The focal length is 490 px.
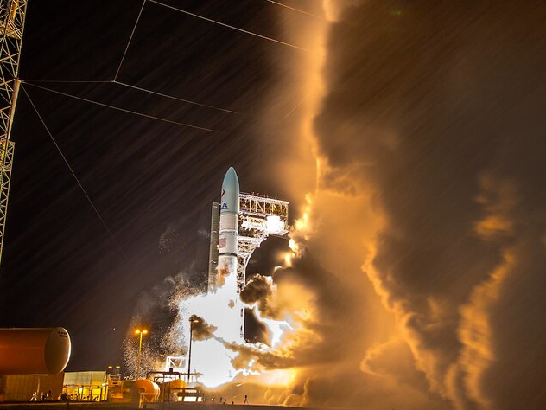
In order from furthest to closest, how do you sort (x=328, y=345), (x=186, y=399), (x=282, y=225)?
1. (x=282, y=225)
2. (x=186, y=399)
3. (x=328, y=345)

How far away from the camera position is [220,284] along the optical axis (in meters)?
58.8

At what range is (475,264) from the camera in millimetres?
17578

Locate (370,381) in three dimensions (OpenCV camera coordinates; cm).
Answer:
(478, 871, 2423)

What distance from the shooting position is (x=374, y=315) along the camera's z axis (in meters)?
24.1

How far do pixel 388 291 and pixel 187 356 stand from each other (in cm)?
4890

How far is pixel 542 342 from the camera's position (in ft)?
52.6

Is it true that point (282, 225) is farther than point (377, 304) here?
Yes

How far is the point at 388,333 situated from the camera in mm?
23080

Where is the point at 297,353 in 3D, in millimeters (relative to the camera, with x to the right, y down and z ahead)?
(1877, 11368, 37554)

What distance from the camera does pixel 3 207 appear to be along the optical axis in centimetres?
5062

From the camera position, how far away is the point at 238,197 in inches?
2324

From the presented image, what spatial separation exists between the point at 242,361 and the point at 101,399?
633 inches

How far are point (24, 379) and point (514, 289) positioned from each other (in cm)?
3686

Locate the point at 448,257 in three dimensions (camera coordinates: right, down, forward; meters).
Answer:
(6.51, 1.94, 18.26)

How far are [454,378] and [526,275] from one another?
4420 mm

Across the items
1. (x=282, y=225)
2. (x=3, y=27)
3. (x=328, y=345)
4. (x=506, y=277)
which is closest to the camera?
(x=506, y=277)

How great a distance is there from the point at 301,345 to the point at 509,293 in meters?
21.1

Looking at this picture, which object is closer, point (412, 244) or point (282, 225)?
point (412, 244)

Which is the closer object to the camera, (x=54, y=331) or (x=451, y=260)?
(x=451, y=260)

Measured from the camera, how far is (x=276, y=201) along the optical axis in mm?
61840

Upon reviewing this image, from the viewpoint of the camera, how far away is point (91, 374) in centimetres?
5332

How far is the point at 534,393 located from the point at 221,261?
147 ft
